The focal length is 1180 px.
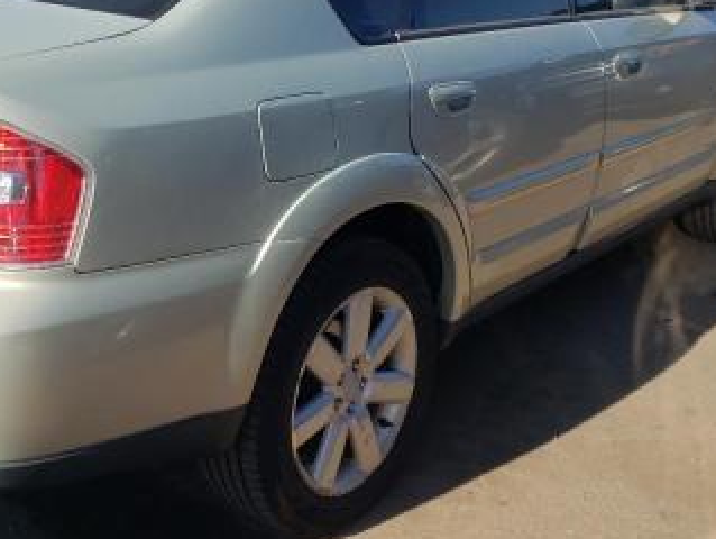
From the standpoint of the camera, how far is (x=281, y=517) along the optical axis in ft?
9.00

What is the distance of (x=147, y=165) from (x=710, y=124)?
2889mm

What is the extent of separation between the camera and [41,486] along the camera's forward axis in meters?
2.20

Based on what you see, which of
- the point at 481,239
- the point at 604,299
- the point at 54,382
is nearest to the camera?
the point at 54,382

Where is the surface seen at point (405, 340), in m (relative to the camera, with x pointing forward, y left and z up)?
(3.01, -0.12, -0.18)

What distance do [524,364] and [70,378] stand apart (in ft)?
7.17

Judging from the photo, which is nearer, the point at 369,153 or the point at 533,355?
the point at 369,153

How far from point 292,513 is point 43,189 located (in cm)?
107

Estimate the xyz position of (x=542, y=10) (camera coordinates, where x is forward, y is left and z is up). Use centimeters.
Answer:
(344, -53, 75)

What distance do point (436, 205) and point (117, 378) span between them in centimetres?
102

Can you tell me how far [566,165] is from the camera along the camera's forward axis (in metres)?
3.48

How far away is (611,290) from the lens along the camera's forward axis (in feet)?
15.6

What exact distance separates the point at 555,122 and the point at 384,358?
35.4 inches

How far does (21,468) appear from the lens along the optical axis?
2.15 meters

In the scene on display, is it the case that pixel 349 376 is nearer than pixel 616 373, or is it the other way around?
pixel 349 376

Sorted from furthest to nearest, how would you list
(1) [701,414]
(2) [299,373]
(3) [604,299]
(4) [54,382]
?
(3) [604,299] → (1) [701,414] → (2) [299,373] → (4) [54,382]

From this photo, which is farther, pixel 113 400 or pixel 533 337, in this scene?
pixel 533 337

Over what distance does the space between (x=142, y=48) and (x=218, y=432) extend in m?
0.80

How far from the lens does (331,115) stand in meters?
2.53

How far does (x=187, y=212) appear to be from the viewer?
7.31 ft

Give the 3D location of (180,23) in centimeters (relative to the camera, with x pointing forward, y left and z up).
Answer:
(235, 36, 50)

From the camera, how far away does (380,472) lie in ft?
9.95

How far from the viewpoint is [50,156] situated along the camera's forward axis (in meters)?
2.04
